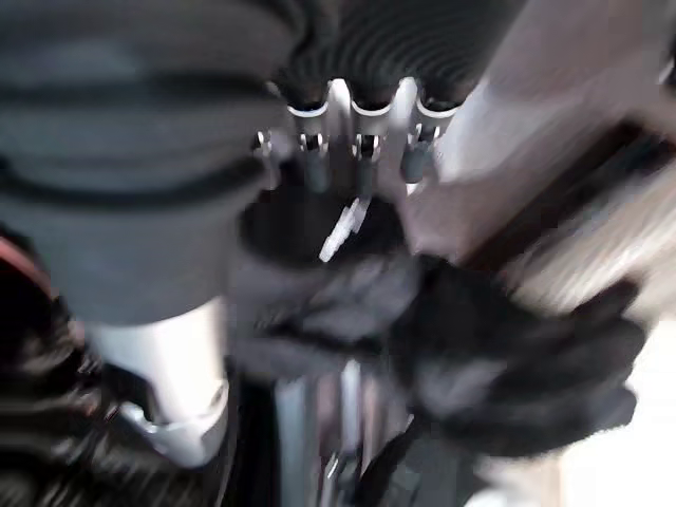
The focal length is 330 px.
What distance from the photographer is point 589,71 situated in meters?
0.399

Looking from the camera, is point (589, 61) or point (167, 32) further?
point (589, 61)

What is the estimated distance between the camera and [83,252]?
5.7 centimetres

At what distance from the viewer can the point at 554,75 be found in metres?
0.400

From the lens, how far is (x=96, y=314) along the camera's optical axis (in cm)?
6.7

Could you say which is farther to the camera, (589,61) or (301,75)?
(589,61)

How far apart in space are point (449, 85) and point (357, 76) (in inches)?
0.93

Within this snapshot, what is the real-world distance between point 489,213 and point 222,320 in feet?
1.634

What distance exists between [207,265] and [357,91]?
5.8 centimetres

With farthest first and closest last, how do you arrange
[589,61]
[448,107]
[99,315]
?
[589,61] > [448,107] > [99,315]

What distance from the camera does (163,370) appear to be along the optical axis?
8.0 cm

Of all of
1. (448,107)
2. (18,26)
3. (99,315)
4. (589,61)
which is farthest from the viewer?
(589,61)

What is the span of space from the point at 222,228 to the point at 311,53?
3.8cm

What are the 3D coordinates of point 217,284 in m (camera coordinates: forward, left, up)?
(0.073, 0.023, -0.003)

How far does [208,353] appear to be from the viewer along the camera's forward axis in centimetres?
8.3

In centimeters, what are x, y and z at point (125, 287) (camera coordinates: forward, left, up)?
(6.4, 3.7, -0.3)

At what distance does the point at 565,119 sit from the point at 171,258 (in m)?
0.530

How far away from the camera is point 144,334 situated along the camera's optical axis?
2.84 inches

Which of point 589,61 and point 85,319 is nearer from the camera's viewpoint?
point 85,319

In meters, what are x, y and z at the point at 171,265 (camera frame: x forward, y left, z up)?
(0.063, 0.028, 0.001)

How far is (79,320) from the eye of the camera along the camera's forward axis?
70 millimetres

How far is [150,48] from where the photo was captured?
40mm

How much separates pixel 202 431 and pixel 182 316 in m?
0.046
